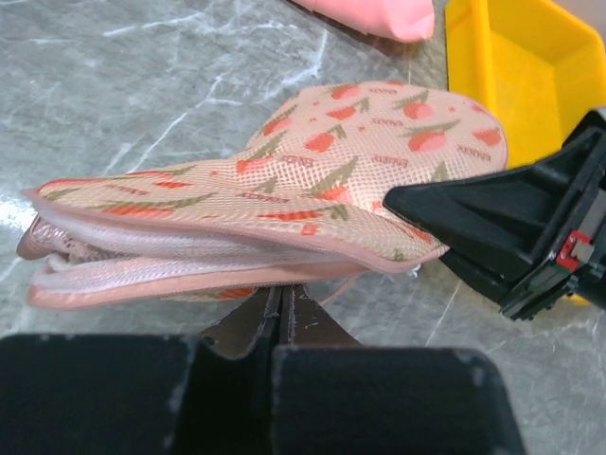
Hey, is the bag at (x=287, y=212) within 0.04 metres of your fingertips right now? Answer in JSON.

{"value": true}

